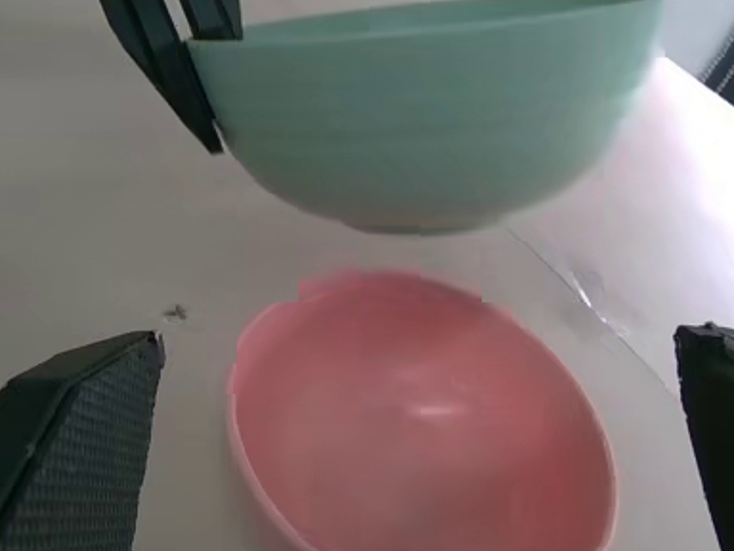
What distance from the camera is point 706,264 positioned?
497 mm

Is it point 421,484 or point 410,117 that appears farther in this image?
point 421,484

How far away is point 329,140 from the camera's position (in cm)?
18.6

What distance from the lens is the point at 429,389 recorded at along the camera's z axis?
29.7 centimetres

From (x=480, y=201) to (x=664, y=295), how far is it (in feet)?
0.943

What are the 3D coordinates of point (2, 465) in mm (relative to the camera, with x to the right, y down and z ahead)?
(-32, 17, 65)

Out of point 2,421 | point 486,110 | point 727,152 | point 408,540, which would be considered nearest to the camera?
point 2,421

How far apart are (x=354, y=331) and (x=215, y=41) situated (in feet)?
0.425

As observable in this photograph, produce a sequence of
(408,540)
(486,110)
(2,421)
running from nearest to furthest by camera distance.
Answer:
(2,421) → (486,110) → (408,540)

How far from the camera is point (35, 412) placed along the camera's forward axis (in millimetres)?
71

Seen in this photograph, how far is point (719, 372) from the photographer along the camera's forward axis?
0.293 feet

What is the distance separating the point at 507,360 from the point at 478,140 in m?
0.141

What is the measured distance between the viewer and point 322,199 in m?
0.215

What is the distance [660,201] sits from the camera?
0.539 m

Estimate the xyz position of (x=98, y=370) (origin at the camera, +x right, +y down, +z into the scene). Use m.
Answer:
(-0.030, 0.010, 0.082)

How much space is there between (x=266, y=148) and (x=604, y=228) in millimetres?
329

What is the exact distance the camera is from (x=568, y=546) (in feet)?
0.779

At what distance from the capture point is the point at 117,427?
0.084 meters

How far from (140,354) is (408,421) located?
207mm

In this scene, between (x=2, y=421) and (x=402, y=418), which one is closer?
(x=2, y=421)

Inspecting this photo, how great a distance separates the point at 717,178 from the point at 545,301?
0.286 metres

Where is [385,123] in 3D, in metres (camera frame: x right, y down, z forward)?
(0.004, -0.035, 0.176)

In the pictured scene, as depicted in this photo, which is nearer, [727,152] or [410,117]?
[410,117]
